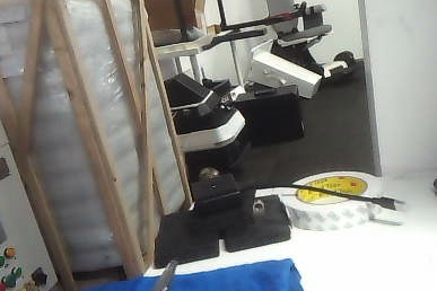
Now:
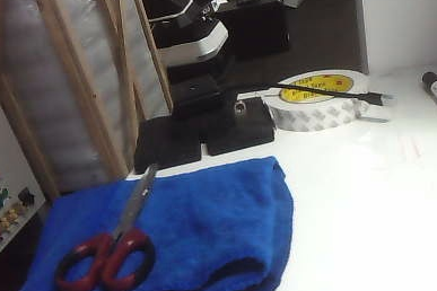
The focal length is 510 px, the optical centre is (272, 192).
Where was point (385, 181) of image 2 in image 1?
[399, 287]
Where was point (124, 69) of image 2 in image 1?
[145, 154]
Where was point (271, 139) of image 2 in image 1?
[288, 238]
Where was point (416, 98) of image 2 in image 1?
[428, 202]
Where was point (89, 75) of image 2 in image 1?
[111, 159]
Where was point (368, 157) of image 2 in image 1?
[382, 261]
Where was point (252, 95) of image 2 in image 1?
[269, 192]
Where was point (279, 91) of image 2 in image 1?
[295, 191]
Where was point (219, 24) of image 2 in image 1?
[237, 113]
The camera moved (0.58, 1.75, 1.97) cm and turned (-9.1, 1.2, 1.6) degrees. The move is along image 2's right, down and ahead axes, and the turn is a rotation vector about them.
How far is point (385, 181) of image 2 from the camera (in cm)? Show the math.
In image 1: (399, 287)
Lens distortion: small
Corrected for the turn = (399, 287) rotated by (9.1, -1.2, -1.6) degrees = (387, 201)
Parallax in y = 201 - 181 = 20 px
Pixels from centre = 201 - 192 = 9 px
Depth = (focal length × move down - pixels from centre × move ahead) / parallax = (510 × 1.75 - 9 × 1.97) / 20 = (892.5 - 17.73) / 20 = 874.77 / 20 = 43.7 cm
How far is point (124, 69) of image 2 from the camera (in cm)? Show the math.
In image 1: (145, 154)
Lens distortion: small
Corrected for the turn = (145, 154) rotated by (9.1, -1.2, -1.6) degrees = (128, 74)
Parallax in y = 74 - 69 = 5 px, too small to triangulate
Depth ≈ 234.1 cm
